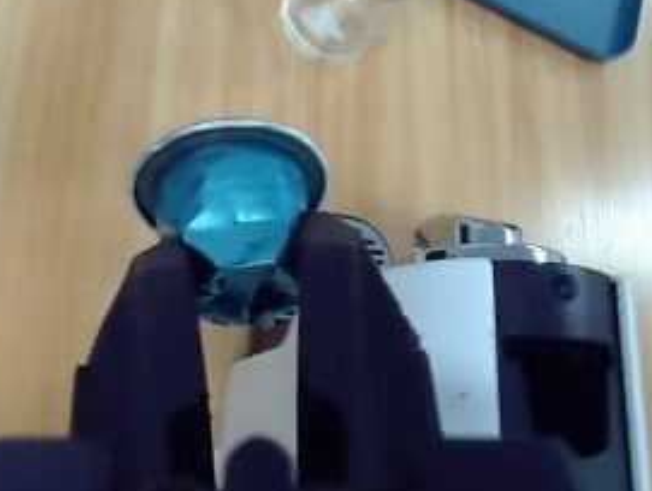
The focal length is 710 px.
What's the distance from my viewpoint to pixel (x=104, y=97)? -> 41.7cm
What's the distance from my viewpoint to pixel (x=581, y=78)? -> 57.4cm
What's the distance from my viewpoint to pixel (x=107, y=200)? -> 40.2cm
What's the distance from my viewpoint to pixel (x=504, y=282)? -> 23.1cm
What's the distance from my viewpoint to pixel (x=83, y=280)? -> 38.5cm
